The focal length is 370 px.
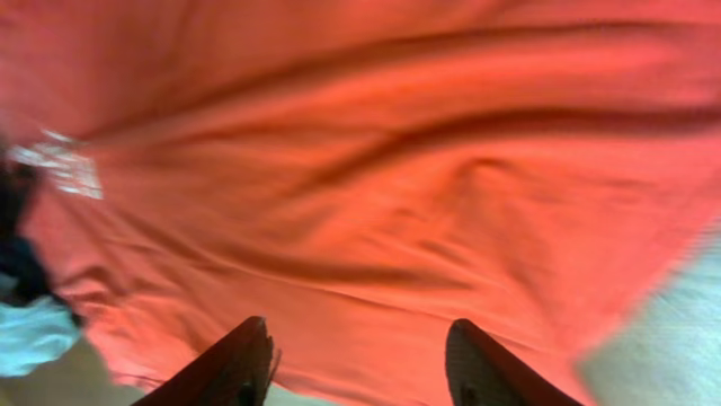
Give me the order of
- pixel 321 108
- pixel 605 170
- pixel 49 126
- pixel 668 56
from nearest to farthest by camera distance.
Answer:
pixel 668 56 < pixel 605 170 < pixel 321 108 < pixel 49 126

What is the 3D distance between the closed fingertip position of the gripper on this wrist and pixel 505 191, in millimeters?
159

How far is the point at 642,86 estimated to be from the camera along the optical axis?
0.177 m

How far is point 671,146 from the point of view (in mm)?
180

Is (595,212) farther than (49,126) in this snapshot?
No

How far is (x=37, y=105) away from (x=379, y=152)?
378mm

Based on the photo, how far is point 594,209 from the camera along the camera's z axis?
0.204 meters

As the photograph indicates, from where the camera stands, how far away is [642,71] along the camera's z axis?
175mm

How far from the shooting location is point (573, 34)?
18.1 centimetres

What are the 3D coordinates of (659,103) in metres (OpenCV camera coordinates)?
(0.147, -0.048, 0.176)

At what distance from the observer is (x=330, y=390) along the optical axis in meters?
0.341

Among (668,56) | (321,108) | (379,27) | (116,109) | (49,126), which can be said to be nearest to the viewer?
(668,56)

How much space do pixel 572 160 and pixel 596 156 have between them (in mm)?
11

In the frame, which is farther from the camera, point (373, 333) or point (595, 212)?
point (373, 333)

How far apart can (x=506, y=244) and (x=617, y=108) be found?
0.313 feet

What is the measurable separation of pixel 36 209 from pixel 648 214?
610 millimetres

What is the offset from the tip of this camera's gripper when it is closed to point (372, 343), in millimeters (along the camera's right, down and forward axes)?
(13, 82, 208)

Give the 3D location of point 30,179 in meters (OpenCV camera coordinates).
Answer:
(-0.388, -0.026, 0.431)

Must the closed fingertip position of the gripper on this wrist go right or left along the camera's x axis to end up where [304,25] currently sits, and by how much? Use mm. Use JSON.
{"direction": "left", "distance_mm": 34}

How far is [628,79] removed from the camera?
7.01 inches

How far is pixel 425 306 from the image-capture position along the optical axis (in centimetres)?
27.0

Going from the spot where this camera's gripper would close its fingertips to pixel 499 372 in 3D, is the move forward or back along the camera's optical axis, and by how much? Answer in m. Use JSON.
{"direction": "back", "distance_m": 0.031}

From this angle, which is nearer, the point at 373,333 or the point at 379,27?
the point at 379,27

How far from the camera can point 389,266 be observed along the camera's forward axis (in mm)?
270

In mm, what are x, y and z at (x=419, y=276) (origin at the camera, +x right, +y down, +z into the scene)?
(45, 54, 264)

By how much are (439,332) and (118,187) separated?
1.112ft

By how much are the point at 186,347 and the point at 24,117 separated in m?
0.309
